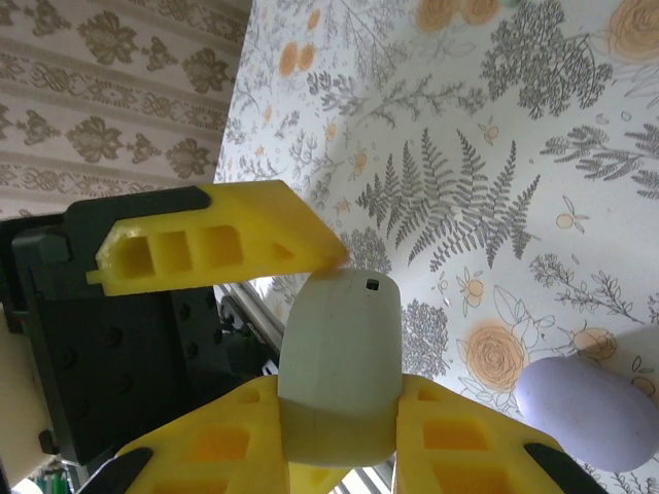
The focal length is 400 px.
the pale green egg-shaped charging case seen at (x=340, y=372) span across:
0.03 m
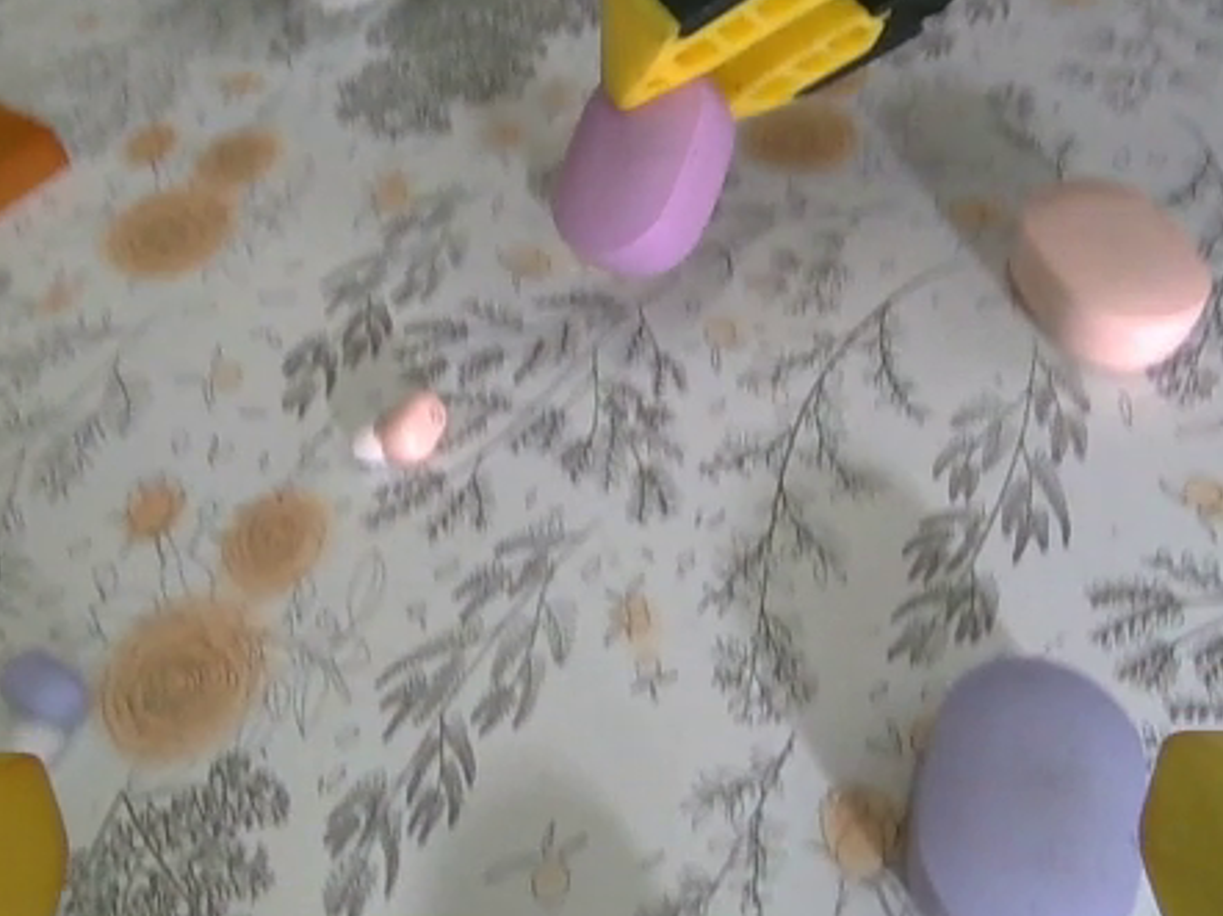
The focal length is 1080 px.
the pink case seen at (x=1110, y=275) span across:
0.06 m
